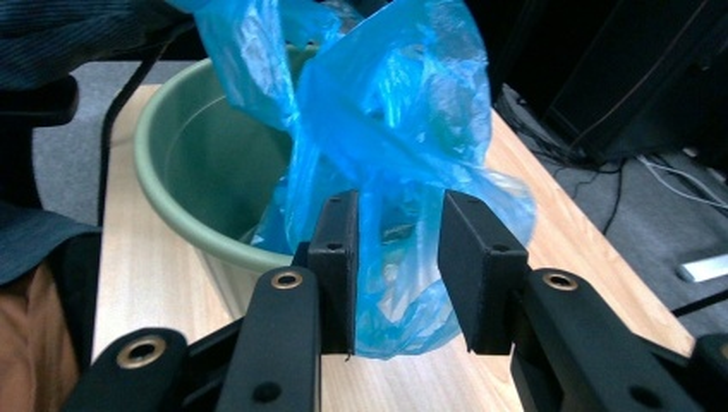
- measured depth of point (188,172): 0.27 meters
- point (675,74) to point (720,273) straight line: 0.72 meters
- estimated 3D distance, point (618,194) to point (188,155): 1.77 meters
- dist point (213,167) to point (188,172): 0.04 meters
- depth to point (213,167): 0.31 meters
- point (675,74) depth estimate: 1.27 meters
- closer one (point (711,215), point (720,273)): point (720,273)
